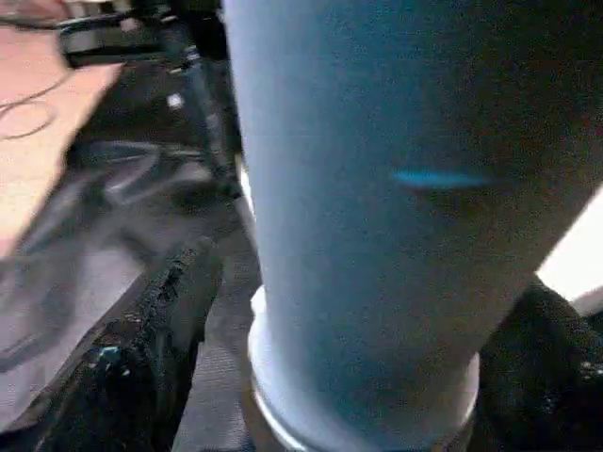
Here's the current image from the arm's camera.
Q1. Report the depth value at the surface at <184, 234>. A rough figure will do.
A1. 170 mm

